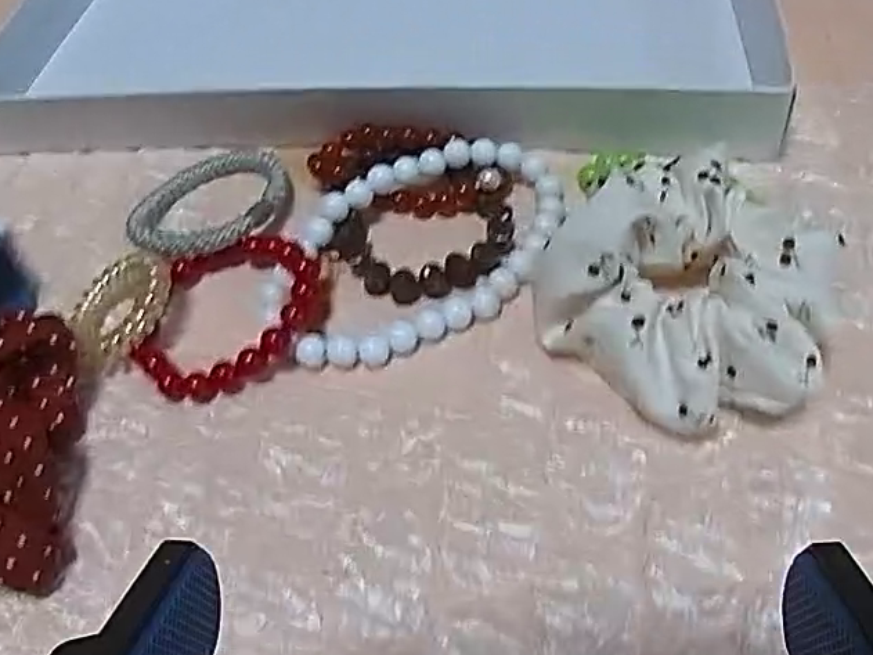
From which side should air be blown at the cream scrunchie to move it toward the photo's middle, left or right?
Answer:
Right
The cream scrunchie never gets reached by a sideways scan starting at the image centre if the scan goes which way, right or left?
Answer:
Left
As a diptych made by cutting this image in two, which panel shows the part of the box at (584, 6), left or right?
Answer:
Right
Suppose the box at (584, 6) moved straight down the image without any sideways drift. Would it end up in the left half of the frame?
Answer:
No
